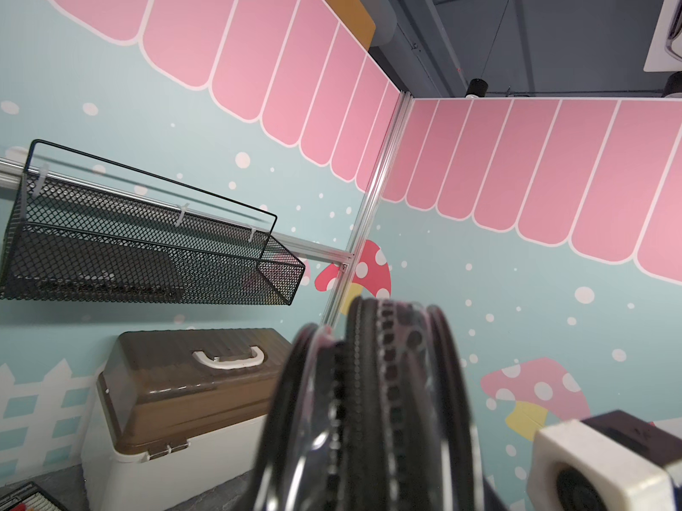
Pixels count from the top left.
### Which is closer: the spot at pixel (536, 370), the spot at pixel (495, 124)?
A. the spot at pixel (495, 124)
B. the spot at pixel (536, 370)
B

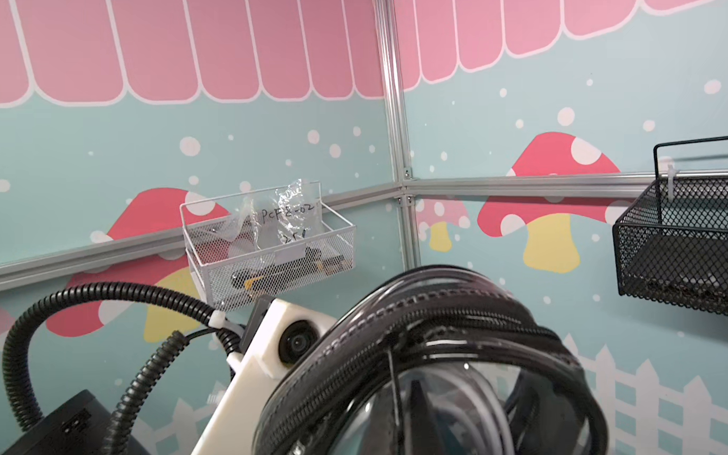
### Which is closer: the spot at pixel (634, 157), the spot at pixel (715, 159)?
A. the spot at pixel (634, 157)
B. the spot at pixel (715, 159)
B

